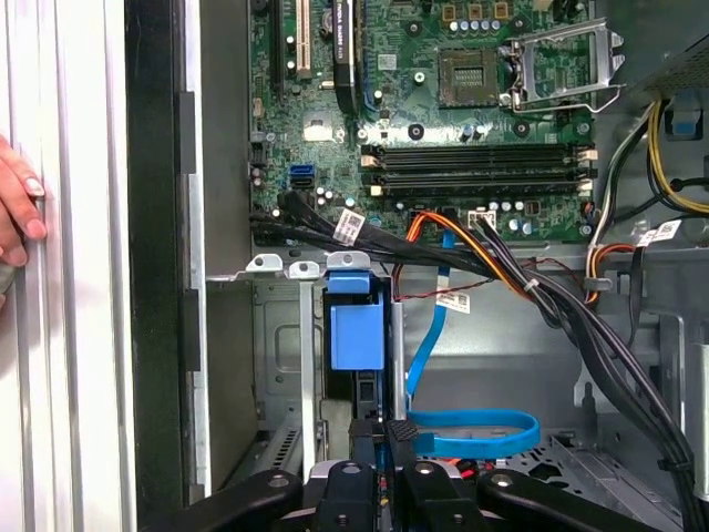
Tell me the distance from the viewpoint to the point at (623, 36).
It's roughly 0.283 metres from the lens.
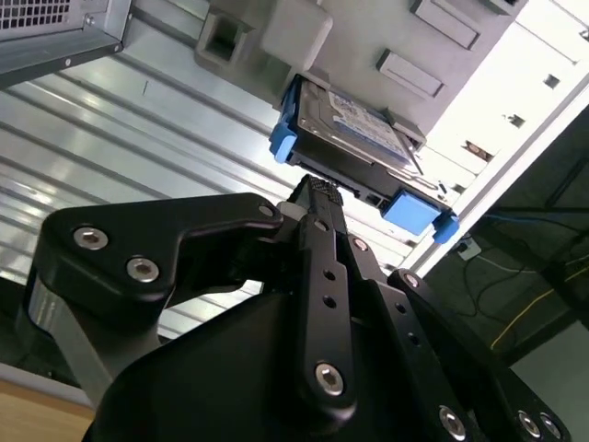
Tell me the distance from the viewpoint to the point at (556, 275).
It's roughly 1.311 metres from the lens.
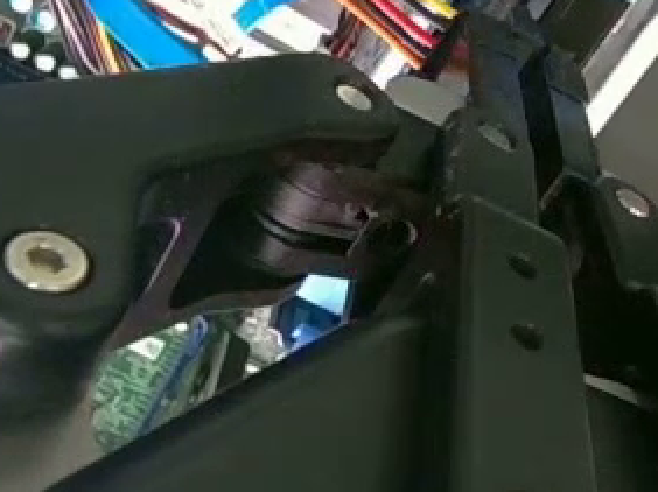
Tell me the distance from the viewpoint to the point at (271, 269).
It's roughly 0.116 metres from the lens.
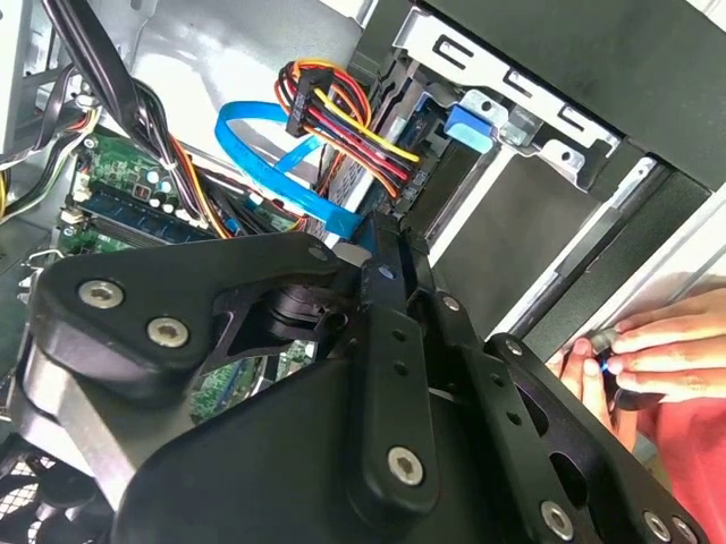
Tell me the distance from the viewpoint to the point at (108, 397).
It's roughly 0.066 metres from the lens.
